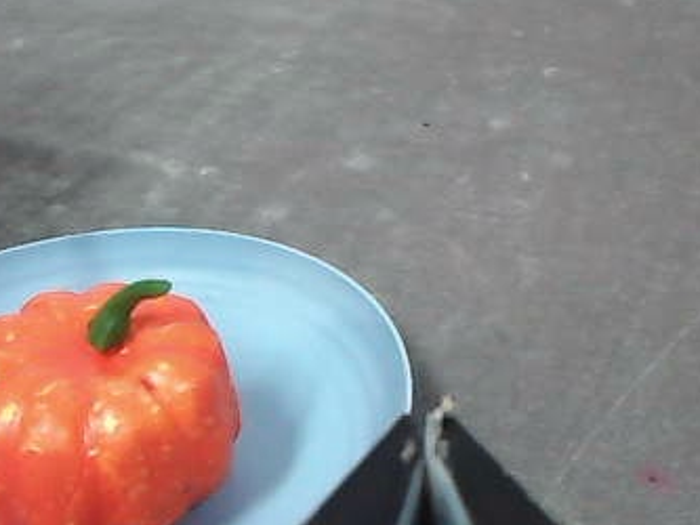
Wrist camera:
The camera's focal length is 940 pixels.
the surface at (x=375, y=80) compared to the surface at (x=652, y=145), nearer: surface at (x=652, y=145)
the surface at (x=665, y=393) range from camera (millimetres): 321
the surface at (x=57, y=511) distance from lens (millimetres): 245
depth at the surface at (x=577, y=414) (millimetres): 314
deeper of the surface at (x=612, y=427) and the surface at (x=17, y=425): surface at (x=612, y=427)
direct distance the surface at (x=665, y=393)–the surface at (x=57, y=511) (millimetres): 197
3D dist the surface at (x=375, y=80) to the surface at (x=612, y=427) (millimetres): 314
